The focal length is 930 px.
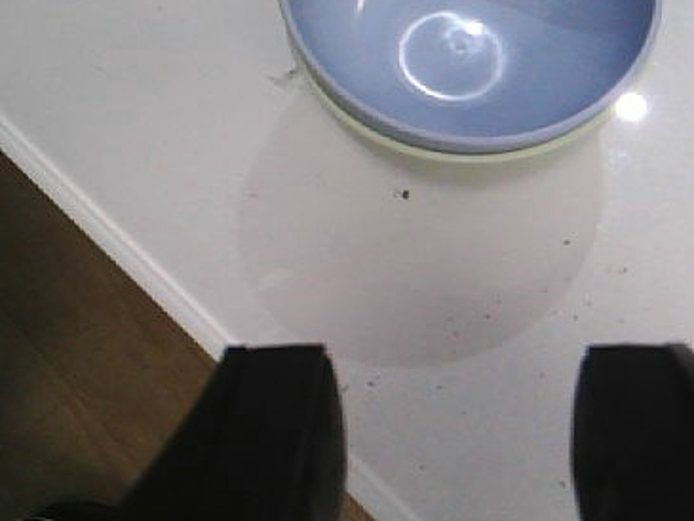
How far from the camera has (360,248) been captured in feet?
1.178

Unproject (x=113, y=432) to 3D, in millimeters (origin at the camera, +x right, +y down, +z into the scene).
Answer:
(-257, 188, 1100)

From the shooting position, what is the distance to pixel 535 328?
34.1 centimetres

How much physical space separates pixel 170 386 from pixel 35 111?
75.0 cm

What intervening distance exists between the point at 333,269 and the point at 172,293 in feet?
0.198

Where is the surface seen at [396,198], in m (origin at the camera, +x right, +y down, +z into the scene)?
(0.019, -0.024, 0.366)

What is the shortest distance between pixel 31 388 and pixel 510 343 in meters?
0.898

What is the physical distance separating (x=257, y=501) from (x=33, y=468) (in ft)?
3.533

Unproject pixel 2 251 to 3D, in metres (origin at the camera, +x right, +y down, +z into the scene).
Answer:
(-0.417, -0.014, 1.198)

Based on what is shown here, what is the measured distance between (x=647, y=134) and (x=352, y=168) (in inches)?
4.72

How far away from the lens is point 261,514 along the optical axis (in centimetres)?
8.7

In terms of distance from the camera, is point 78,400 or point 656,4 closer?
point 656,4

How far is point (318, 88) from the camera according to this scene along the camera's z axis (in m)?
0.321

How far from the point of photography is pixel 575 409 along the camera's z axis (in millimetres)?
118

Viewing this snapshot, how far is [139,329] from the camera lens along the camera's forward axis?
3.752 feet

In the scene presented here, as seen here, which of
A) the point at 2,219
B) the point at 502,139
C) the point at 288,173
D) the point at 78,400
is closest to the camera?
the point at 502,139

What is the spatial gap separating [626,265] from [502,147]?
0.083 metres

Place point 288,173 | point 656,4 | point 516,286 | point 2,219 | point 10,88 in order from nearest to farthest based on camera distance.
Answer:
point 656,4 → point 516,286 → point 288,173 → point 10,88 → point 2,219

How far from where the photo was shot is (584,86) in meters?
0.330

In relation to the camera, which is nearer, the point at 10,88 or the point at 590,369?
the point at 590,369

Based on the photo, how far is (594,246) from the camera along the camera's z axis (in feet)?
1.151

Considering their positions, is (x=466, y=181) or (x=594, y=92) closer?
(x=594, y=92)

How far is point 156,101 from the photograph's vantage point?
392mm
